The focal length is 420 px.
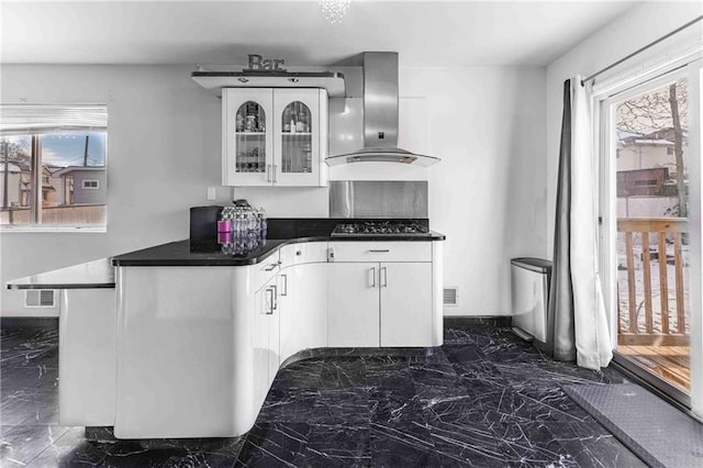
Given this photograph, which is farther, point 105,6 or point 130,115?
point 130,115

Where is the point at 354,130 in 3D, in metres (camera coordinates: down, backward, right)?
(-0.93, -3.79, 0.02)

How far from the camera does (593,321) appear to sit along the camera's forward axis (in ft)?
9.57

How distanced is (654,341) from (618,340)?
0.28 meters

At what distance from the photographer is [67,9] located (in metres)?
2.78

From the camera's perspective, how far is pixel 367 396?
8.11 ft

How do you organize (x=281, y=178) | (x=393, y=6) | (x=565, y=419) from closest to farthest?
(x=565, y=419) < (x=393, y=6) < (x=281, y=178)

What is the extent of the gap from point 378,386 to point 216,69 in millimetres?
2953

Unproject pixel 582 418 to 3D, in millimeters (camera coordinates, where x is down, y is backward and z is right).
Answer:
(950, -2191, 1194)

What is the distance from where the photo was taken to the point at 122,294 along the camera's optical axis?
1.81m

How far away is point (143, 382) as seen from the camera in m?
1.82

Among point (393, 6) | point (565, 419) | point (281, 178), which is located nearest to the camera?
point (565, 419)

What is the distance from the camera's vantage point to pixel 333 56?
3549mm

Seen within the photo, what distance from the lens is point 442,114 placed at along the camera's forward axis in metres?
3.82

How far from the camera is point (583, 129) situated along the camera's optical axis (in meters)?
2.97

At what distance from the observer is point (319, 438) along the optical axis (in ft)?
6.57

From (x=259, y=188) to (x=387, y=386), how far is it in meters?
2.04

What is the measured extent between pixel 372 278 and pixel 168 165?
213 cm

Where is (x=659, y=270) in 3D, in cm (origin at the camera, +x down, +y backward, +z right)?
(23, -267, 194)

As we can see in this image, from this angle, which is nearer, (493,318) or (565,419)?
(565,419)

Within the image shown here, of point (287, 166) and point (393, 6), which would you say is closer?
point (393, 6)

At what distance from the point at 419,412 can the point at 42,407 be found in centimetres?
204

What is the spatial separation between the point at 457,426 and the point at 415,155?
6.61 feet
